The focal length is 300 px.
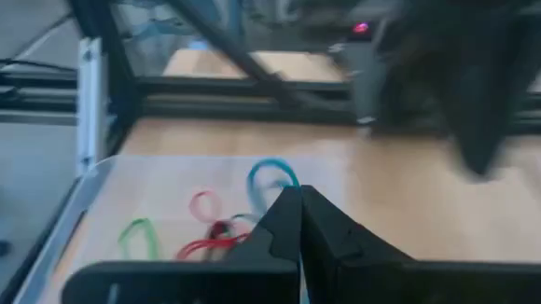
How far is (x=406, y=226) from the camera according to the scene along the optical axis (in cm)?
29.6

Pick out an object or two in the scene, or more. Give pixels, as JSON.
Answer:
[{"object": "blue rubber band", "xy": [269, 173]}]

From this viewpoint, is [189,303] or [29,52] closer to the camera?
[189,303]

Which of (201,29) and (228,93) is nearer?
(201,29)

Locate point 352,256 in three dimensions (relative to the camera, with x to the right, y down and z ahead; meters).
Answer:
(0.017, 0.021, 0.062)

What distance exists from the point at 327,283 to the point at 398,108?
0.355 m

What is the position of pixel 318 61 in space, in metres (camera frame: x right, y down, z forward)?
(0.082, -0.154, 0.519)

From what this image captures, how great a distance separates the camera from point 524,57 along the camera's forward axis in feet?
0.438

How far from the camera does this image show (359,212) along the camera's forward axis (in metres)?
0.306

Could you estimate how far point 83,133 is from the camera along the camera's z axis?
1.076 ft

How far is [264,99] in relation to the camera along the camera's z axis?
16.22 inches

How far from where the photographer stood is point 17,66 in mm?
442

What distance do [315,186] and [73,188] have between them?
0.260 m

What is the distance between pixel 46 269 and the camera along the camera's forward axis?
0.836 ft

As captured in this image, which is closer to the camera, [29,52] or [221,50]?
[221,50]

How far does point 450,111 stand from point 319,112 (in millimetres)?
240

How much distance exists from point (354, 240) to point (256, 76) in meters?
0.301

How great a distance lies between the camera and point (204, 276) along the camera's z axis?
0.108ft
